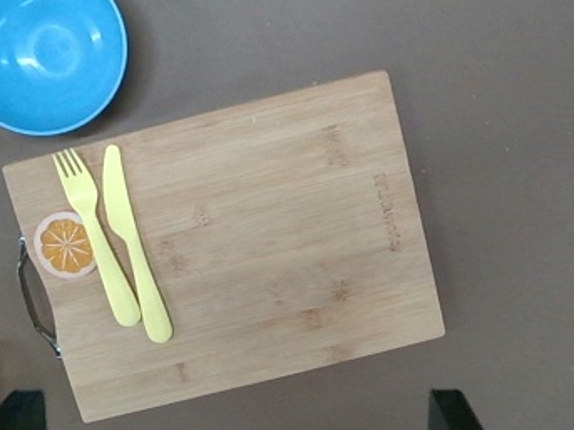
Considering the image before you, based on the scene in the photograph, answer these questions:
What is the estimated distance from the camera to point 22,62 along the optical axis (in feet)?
1.664

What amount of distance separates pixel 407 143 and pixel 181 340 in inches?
10.13

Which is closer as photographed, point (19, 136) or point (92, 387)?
point (19, 136)

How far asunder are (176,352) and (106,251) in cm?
10.7

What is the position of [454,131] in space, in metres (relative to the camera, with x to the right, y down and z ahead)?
(0.143, -0.072, 0.550)

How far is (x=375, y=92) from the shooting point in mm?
527

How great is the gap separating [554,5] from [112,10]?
0.360m

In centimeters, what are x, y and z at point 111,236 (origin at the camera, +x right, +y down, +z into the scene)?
(-14.6, 1.8, 54.2)

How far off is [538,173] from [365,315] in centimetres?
19.3

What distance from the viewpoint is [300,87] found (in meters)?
0.538

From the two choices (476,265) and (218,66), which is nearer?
(218,66)

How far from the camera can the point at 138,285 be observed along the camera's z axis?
55.1 centimetres

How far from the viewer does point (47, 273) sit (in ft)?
1.801

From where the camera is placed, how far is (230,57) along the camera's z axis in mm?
531

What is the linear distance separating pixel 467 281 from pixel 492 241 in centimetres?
4.2

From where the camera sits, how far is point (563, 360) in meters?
0.598

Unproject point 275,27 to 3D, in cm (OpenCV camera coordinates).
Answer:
(-1.0, -15.5, 52.7)

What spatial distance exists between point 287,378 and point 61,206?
0.248 m

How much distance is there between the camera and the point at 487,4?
528mm

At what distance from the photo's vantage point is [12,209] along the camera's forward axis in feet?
1.809
